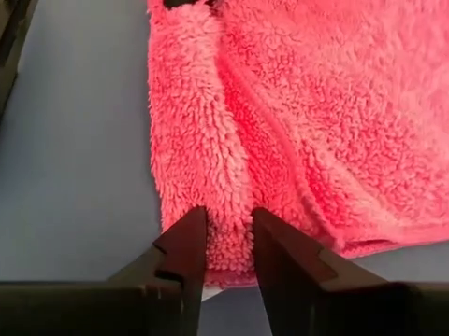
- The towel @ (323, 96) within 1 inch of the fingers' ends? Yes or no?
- no
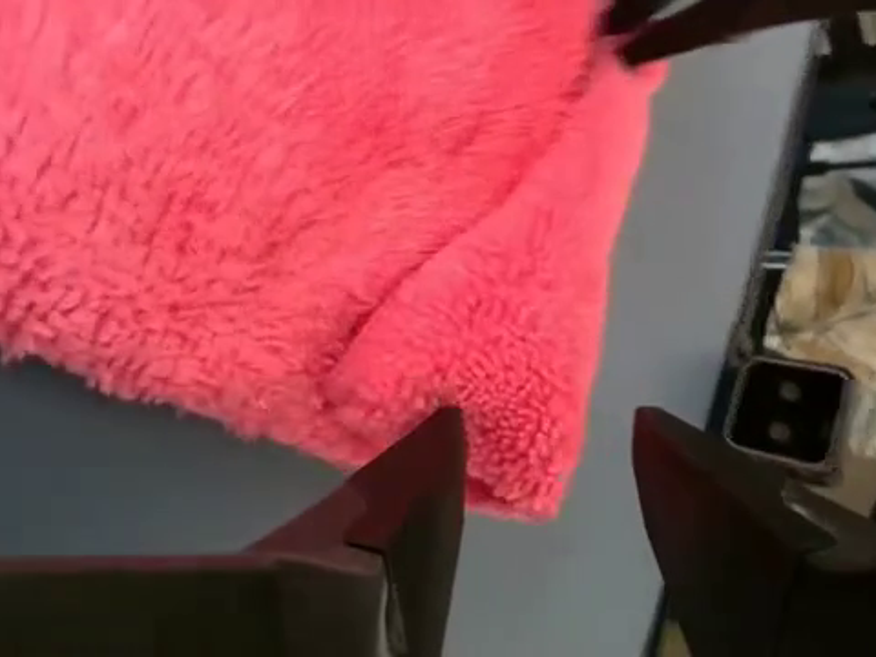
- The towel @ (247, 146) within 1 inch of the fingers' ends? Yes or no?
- no
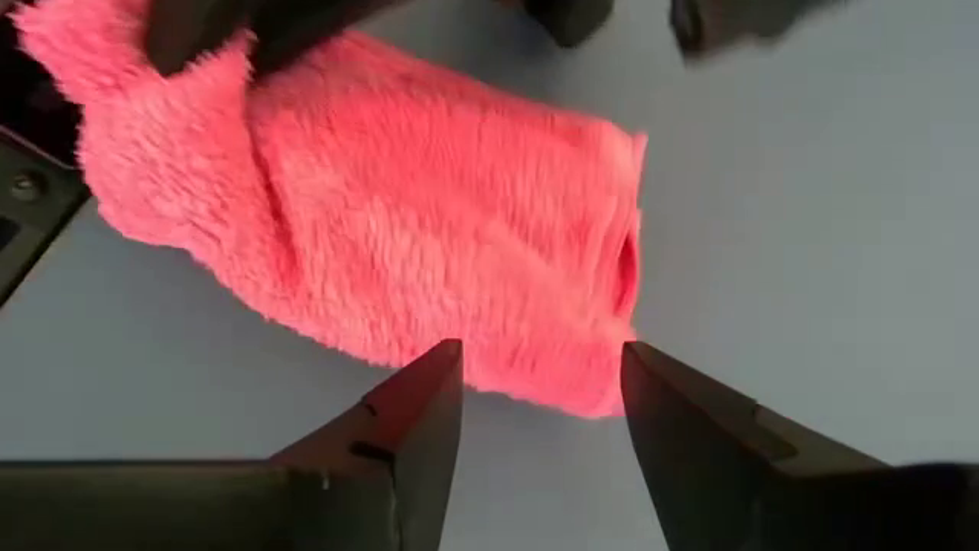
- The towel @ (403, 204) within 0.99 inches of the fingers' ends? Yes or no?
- no
